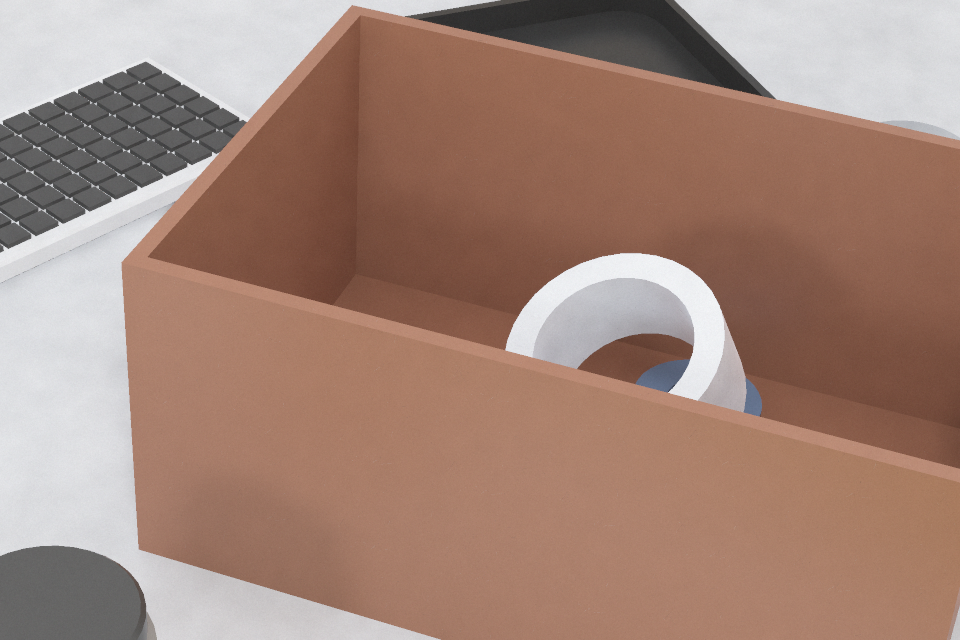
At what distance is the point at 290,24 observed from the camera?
148.0 centimetres

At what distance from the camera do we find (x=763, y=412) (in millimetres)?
1159

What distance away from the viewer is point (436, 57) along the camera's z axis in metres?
1.142

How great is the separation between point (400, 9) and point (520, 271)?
1.198ft

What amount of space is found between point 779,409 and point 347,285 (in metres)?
0.255

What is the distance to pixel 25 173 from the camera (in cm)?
128.5

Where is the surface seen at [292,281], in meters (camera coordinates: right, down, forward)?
(-0.099, -0.020, 1.145)

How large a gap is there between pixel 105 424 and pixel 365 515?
0.204m

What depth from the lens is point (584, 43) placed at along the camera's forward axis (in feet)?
4.829

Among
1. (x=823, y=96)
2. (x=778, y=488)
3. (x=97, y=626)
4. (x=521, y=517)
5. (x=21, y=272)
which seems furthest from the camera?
(x=823, y=96)

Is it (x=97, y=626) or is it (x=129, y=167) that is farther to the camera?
(x=129, y=167)

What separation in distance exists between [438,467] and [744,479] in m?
0.140

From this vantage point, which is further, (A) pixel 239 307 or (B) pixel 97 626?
(A) pixel 239 307

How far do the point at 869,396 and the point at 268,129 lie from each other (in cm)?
35.5

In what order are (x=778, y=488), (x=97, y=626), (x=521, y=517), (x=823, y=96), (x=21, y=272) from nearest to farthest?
(x=97, y=626)
(x=778, y=488)
(x=521, y=517)
(x=21, y=272)
(x=823, y=96)

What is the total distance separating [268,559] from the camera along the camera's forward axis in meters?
1.026

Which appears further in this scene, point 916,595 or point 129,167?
point 129,167

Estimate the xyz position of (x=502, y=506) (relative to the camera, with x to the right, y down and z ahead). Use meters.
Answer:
(0.010, 0.082, 0.955)

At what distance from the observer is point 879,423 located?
1157mm

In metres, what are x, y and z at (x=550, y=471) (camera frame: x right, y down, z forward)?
(0.030, 0.065, 0.934)

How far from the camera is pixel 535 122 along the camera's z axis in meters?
1.143

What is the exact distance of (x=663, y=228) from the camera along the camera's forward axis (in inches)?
45.34

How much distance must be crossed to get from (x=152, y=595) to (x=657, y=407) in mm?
282
